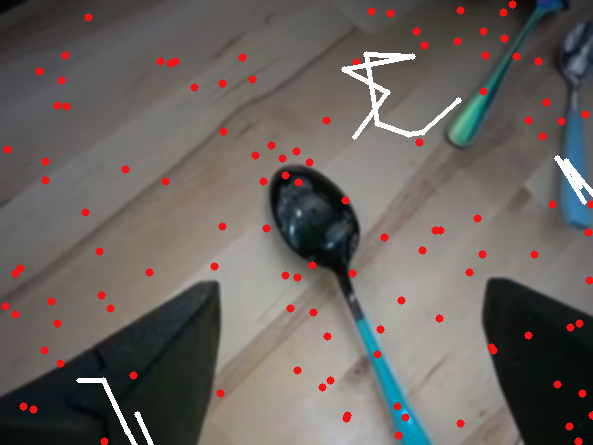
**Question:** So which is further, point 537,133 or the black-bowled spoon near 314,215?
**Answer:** point 537,133

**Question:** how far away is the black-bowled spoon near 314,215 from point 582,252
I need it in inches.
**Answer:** 6.6

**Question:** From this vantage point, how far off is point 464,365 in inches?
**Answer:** 11.0

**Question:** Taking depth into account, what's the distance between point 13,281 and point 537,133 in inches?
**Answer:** 12.3

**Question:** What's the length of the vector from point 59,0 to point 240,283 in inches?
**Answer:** 7.7

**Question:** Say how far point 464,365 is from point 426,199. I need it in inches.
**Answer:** 3.7

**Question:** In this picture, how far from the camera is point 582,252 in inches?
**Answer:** 12.4

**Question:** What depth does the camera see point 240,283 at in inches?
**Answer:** 10.7

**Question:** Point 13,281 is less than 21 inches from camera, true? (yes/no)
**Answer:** yes

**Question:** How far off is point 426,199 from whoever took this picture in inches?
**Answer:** 12.1

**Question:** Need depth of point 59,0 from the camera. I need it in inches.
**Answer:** 12.0

